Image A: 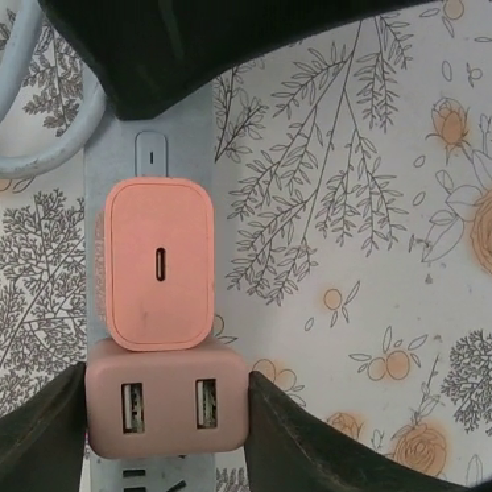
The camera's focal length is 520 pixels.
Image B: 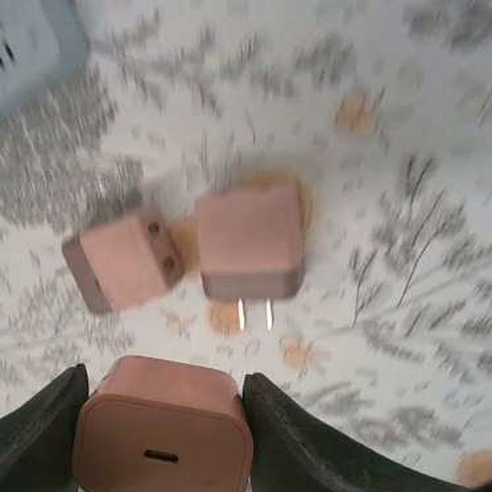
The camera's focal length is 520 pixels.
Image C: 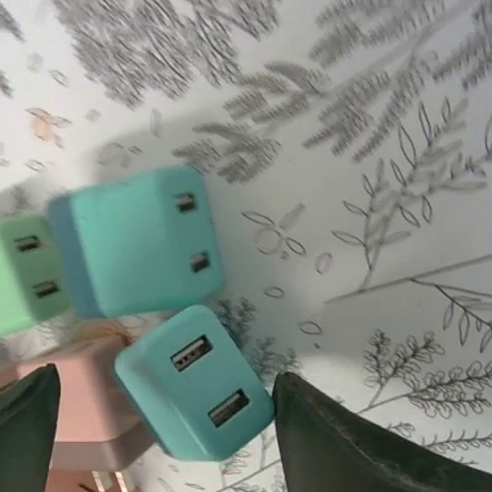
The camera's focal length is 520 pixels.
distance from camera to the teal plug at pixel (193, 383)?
14.0 centimeters

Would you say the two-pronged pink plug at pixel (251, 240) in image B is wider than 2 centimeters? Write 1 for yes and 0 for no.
1

